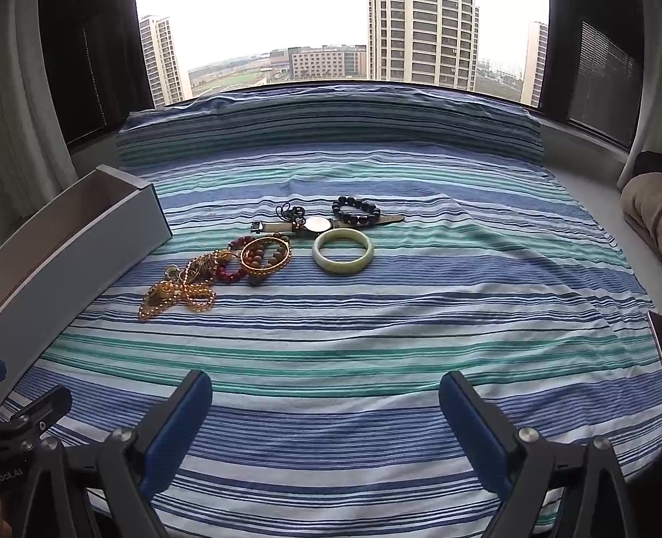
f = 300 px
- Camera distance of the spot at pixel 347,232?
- Approximately 39.4 cm
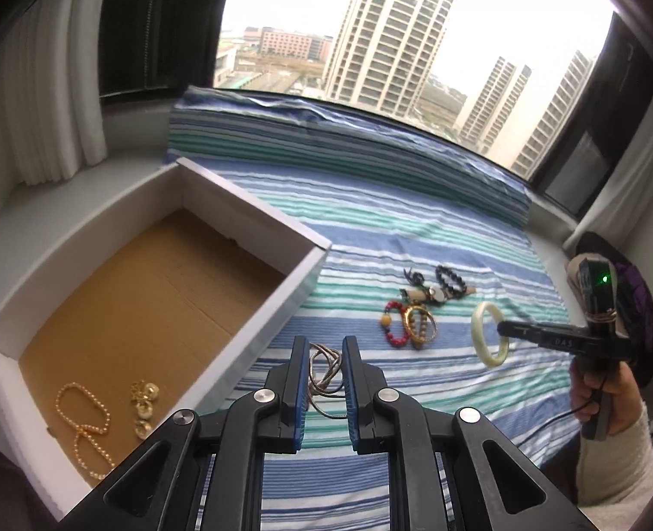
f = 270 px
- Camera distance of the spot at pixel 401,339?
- Approximately 39.3 cm
